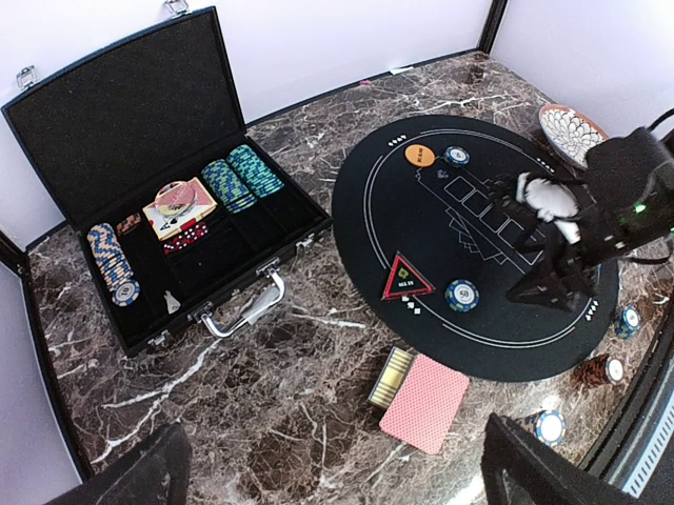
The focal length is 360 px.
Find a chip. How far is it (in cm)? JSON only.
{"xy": [457, 156], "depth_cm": 54.8}
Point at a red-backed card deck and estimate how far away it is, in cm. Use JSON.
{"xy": [424, 403], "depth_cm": 33.3}
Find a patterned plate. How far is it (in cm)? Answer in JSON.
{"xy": [571, 129], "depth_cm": 63.2}
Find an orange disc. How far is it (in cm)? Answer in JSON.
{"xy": [419, 156], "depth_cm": 55.6}
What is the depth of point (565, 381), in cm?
37.5
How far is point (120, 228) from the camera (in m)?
0.429
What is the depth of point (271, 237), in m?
0.448
